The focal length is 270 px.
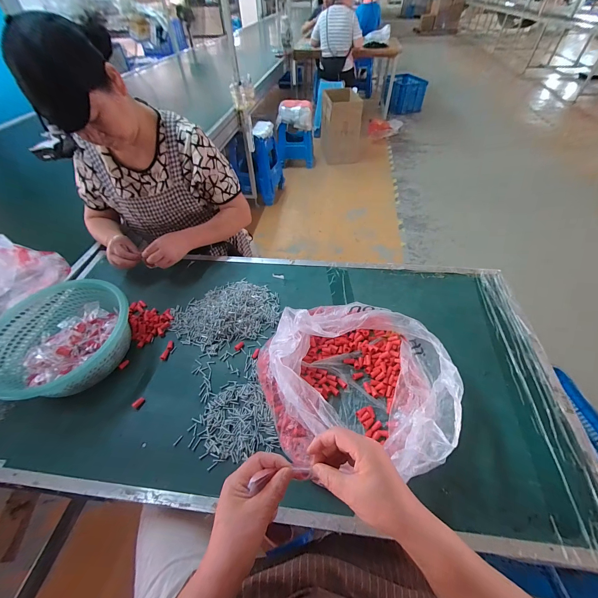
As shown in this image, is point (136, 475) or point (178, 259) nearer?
point (136, 475)

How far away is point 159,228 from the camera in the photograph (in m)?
0.856

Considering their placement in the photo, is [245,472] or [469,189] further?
[469,189]

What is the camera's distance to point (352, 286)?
2.436 feet

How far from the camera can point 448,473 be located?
0.466 metres

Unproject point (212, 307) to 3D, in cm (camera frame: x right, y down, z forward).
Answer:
(-22.0, 2.1, 68.9)

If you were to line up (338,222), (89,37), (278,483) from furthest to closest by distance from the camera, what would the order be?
(338,222), (89,37), (278,483)

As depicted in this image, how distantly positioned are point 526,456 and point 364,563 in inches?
13.03

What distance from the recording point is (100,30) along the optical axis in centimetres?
63.0

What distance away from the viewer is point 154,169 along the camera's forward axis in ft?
2.533

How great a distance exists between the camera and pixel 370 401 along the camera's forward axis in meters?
0.542

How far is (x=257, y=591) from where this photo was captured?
37.6 cm

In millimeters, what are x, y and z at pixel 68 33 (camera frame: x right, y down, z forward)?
(-467, -536, 550)

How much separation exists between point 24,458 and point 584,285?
2.350 meters

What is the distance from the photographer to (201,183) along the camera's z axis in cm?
79.3

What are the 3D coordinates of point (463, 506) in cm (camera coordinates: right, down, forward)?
(26.4, 33.3, 43.8)

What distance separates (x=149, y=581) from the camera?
1.361 ft

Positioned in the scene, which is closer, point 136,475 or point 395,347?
point 136,475

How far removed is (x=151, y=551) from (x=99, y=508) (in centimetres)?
76.2

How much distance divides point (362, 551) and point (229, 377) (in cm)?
37.8

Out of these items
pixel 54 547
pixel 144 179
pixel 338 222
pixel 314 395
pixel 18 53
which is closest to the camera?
pixel 314 395

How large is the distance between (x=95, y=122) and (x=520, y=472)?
1089mm

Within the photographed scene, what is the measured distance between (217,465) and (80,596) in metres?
0.918
